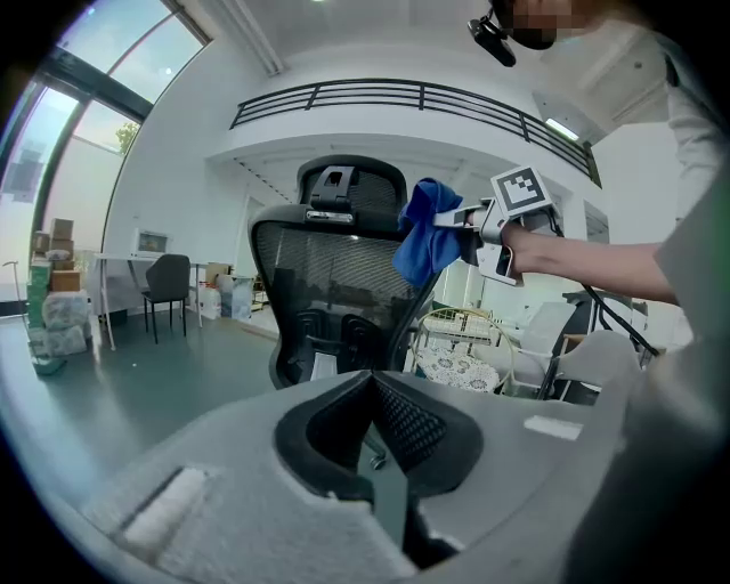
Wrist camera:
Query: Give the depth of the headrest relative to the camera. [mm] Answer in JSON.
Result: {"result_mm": 297}
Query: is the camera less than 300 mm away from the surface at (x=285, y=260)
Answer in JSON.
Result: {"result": false}
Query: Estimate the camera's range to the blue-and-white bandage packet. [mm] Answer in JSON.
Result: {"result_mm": null}
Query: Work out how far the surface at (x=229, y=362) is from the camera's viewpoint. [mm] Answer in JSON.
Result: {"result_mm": 1257}
